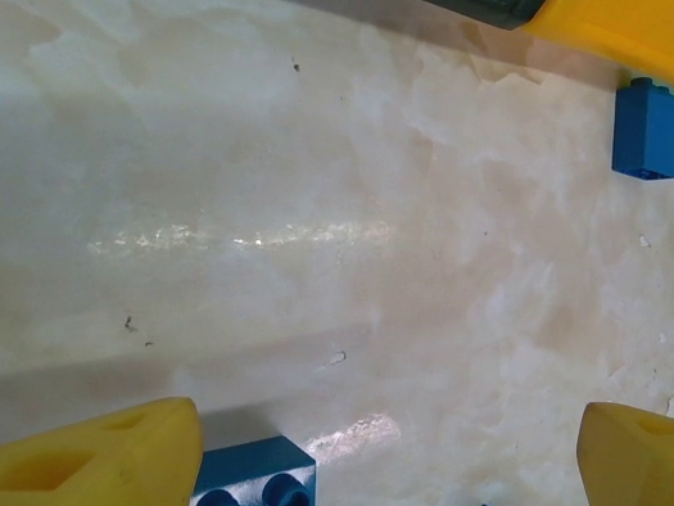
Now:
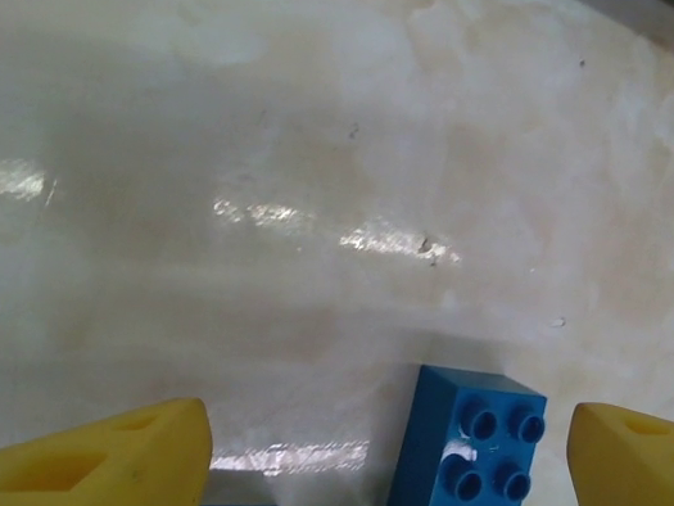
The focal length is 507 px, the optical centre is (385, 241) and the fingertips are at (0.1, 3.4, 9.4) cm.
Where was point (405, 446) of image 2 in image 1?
out of view
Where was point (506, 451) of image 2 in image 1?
out of view
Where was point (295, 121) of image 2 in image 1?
out of view
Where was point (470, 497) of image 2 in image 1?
out of view
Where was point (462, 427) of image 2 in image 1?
out of view
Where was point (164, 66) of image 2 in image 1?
out of view
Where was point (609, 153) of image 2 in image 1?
[356, 159]
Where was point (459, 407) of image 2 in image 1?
out of view
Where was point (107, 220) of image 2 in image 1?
out of view
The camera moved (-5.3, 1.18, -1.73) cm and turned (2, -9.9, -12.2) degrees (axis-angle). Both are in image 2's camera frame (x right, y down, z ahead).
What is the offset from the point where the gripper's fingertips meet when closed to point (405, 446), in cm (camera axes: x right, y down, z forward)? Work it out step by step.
Match in image 1: out of view, so can't triangulate
Depth by eye ≈ 14.4 cm
Right of the camera = (x - centre x) × depth / focal length = (405 - 385) × 14.4 / 507 = 0.6 cm
Down from the camera = (y - centre y) × depth / focal length = (446 - 241) × 14.4 / 507 = 5.8 cm
Offset = (right, down, depth) - fingertips = (0.6, 5.8, 14.4) - (0.1, 3.4, 9.4) = (0.5, 2.4, 5.0) cm
Would closing now pinch that exact spot? no
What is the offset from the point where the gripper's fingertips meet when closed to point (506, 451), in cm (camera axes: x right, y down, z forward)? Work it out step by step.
Match in image 1: out of view, so can't triangulate
Depth by eye ≈ 13.7 cm
Right of the camera = (x - centre x) × depth / focal length = (506 - 385) × 13.7 / 507 = 3.3 cm
Down from the camera = (y - centre y) × depth / focal length = (451 - 241) × 13.7 / 507 = 5.7 cm
Offset = (right, down, depth) - fingertips = (3.3, 5.7, 13.7) - (0.1, 3.4, 9.4) = (3.2, 2.3, 4.3) cm
Would closing now pinch that exact spot? no
